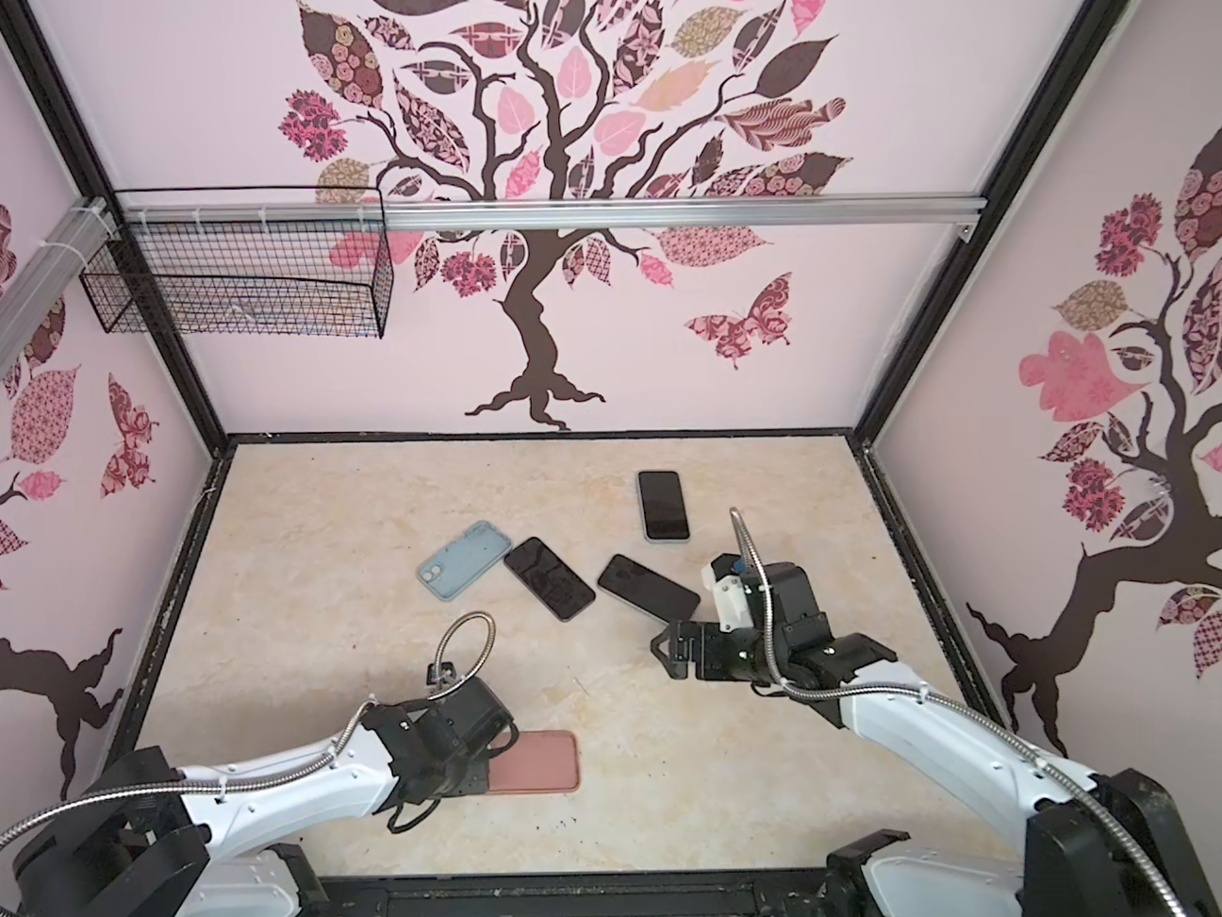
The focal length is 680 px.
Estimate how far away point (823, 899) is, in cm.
74.7
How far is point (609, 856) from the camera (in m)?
0.802
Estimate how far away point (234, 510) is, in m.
1.133
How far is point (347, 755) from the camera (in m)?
0.561
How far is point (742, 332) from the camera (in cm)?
114.7
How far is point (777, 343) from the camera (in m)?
1.162
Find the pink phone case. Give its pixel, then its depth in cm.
(663, 514), 114.0 cm
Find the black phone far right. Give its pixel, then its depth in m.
(654, 593), 1.036 m
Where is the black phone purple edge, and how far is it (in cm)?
(563, 600), 100.1 cm
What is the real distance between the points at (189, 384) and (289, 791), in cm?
84.1
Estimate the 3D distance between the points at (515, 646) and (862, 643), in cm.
47.4
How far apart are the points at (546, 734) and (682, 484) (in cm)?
49.4
